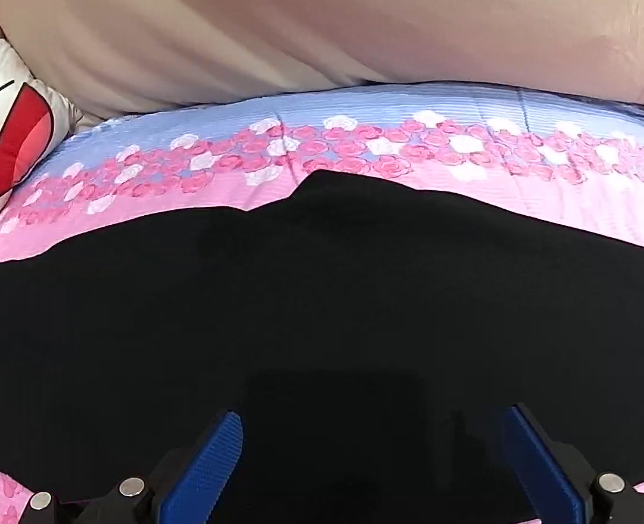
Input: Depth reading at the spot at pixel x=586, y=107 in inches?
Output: 16.1 in
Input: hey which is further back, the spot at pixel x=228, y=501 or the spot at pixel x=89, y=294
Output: the spot at pixel x=89, y=294
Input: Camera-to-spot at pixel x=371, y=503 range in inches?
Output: 5.5 in
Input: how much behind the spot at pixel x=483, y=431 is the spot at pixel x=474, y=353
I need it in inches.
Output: 1.0 in
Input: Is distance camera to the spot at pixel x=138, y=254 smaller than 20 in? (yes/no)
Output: yes
